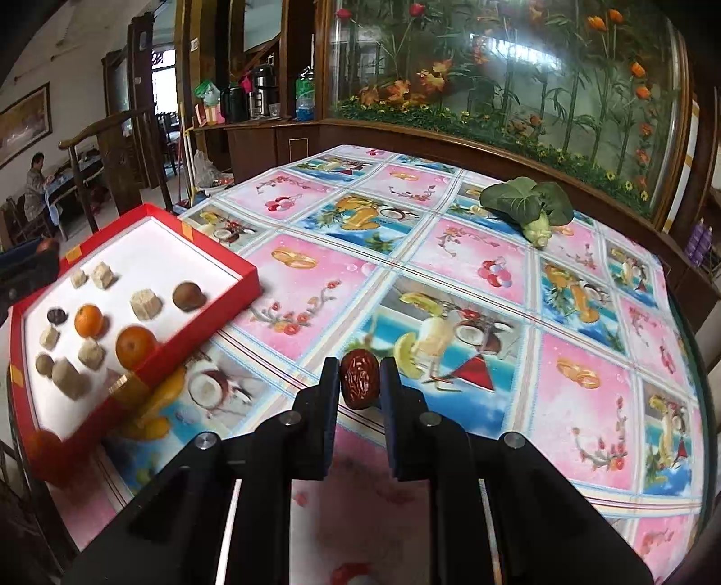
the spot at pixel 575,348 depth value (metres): 0.194
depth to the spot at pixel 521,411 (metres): 0.157
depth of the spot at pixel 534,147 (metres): 0.900
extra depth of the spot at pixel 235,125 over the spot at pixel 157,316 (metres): 1.087
